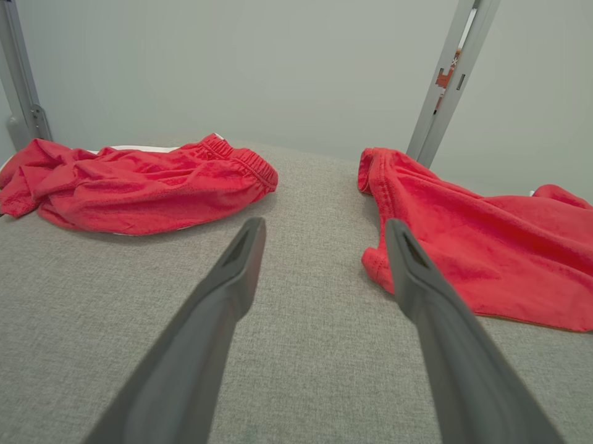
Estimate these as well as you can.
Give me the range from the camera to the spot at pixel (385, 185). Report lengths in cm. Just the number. 29.3
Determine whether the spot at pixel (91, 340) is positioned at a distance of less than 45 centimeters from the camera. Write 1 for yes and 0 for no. 1
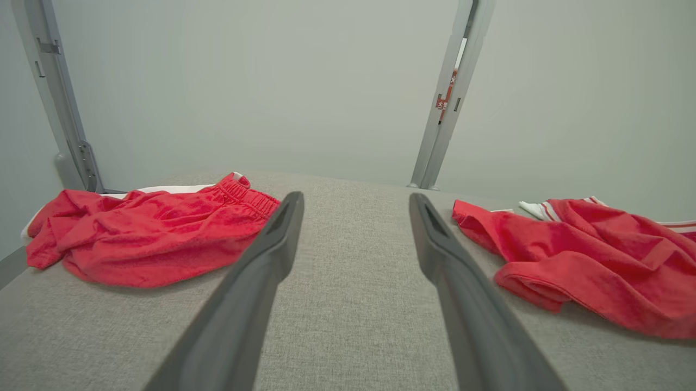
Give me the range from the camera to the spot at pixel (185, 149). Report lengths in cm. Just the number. 76.3
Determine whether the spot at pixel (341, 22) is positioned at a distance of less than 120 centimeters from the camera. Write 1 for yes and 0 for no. 1
